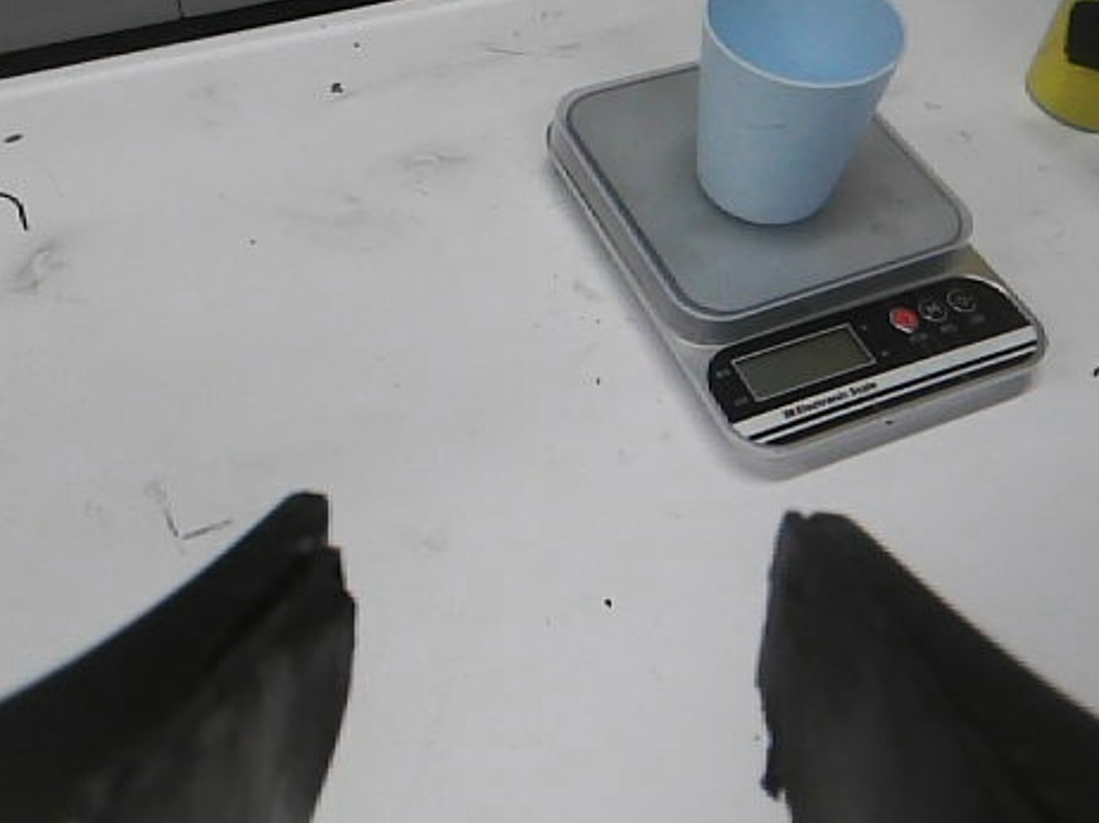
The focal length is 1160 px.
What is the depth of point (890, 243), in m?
0.479
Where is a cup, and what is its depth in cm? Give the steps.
Location: (800, 36)
Endpoints: (700, 86), (876, 100)
Size in the image = sqrt((876 - 700)**2 + (100 - 86)**2) = 177 px
Real size ~ 6.5 cm
Distance from the camera = focal length * real size / size in the image = 1160 * 6.5 / 177 = 42.6 cm
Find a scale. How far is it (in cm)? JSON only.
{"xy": [831, 334], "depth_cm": 46.4}
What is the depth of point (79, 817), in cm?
6.5
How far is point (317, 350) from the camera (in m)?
0.469
